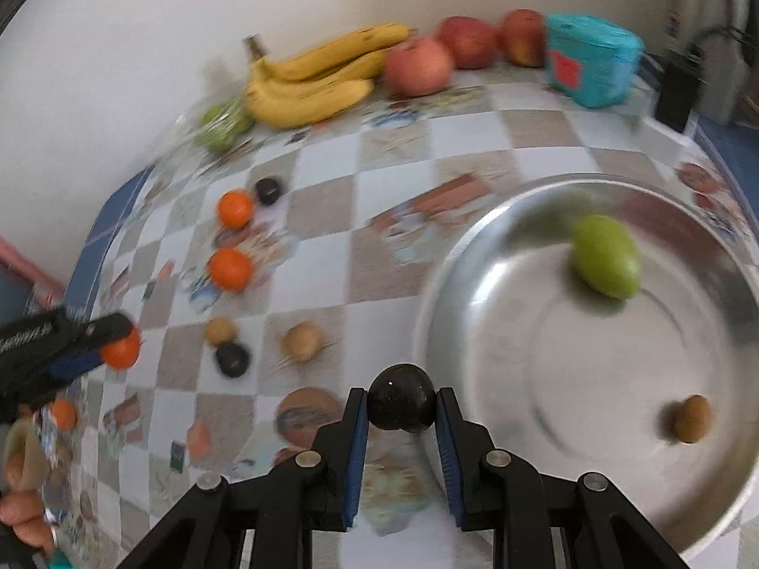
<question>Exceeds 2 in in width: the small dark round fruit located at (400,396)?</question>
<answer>no</answer>
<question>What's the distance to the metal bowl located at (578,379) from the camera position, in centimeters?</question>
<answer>16.0 cm</answer>
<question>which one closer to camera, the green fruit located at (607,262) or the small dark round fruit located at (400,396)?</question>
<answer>the small dark round fruit</answer>
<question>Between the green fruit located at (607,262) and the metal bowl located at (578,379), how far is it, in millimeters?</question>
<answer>67 mm</answer>
